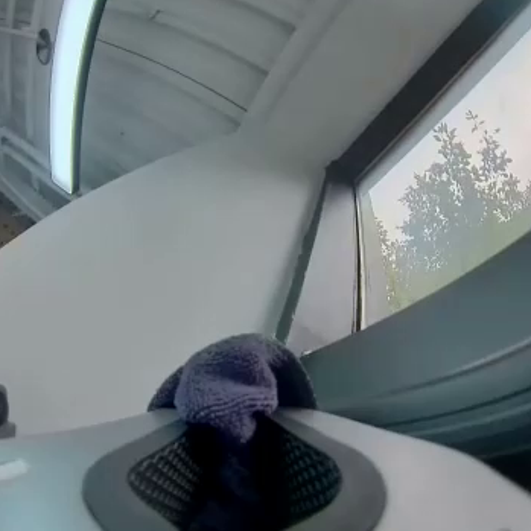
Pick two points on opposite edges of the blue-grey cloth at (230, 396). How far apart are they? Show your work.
Real size: about 3.9 cm
Edges: (205, 347), (250, 436)
Size in pixels = sqrt((250 - 205)^2 + (436 - 347)^2) = 100 px
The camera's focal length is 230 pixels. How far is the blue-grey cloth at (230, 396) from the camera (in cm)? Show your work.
Depth = focal length * real size / size in pixels = 230 * 3.9 / 100 = 9.0 cm
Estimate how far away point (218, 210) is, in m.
0.33
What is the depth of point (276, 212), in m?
0.41
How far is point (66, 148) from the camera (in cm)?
87.1
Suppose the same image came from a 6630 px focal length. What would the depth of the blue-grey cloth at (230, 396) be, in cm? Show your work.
Depth = focal length * real size / size in pixels = 6630 * 3.9 / 100 = 258.6 cm
